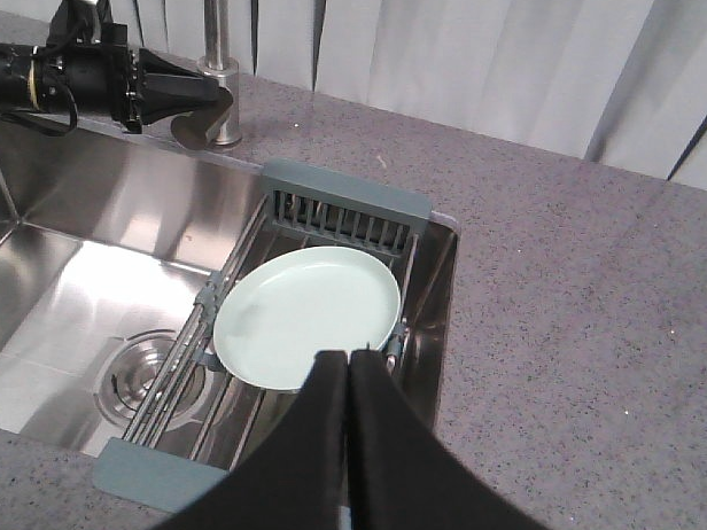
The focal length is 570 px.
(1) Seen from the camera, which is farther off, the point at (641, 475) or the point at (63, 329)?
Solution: the point at (63, 329)
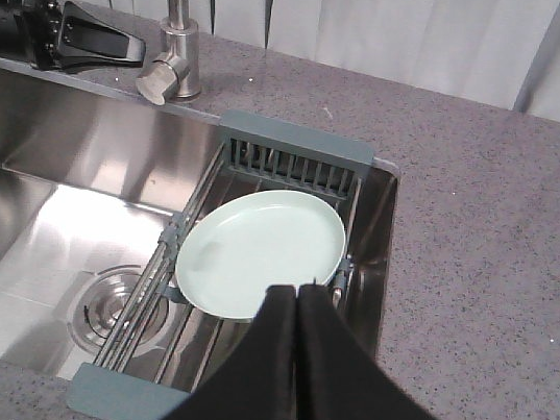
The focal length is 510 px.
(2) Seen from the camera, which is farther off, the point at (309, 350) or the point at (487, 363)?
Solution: the point at (487, 363)
